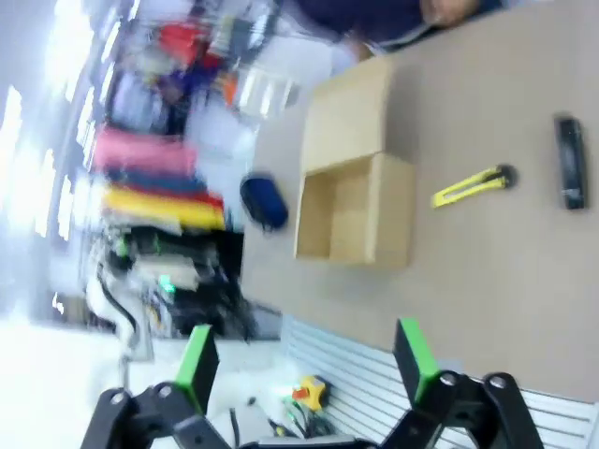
Query: Pixel <305, 161> or pixel <545, 136>, which one's closer?
Result: Pixel <545, 136> is closer.
Query: I'm trying to tell which is farther from the camera, pixel <244, 319> or pixel <135, 219>.
Result: Pixel <244, 319>, it's more distant.
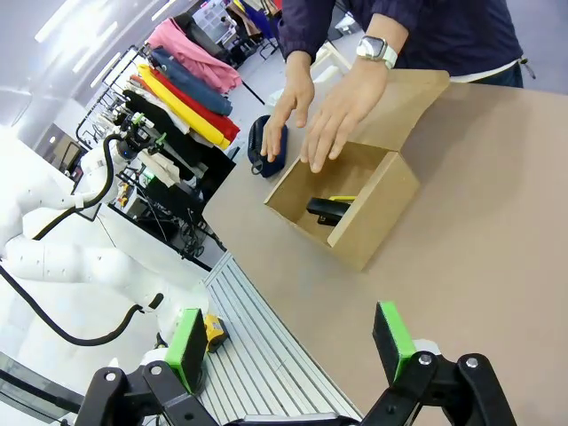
Query: Pixel <212, 74> or pixel <146, 214>, which one's closer?
Result: Pixel <212, 74> is closer.
Query: I'm trying to tell which is farther from the camera, pixel <479, 54> or pixel <185, 200>.
Result: Pixel <185, 200>, it's more distant.
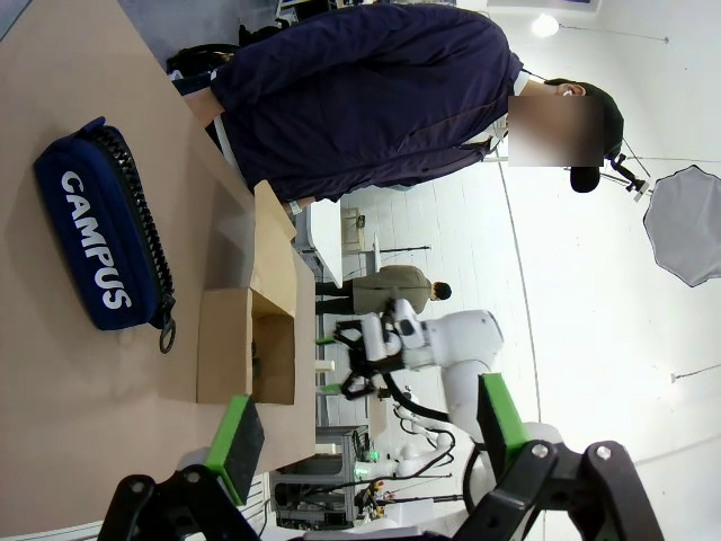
Query: Pixel <616, 317> or pixel <530, 178>, which one's closer?
Result: Pixel <616, 317> is closer.
Query: I'm trying to tell which is farther from the camera, pixel <113, 458> or pixel <179, 448>.
Result: Pixel <179, 448>, it's more distant.
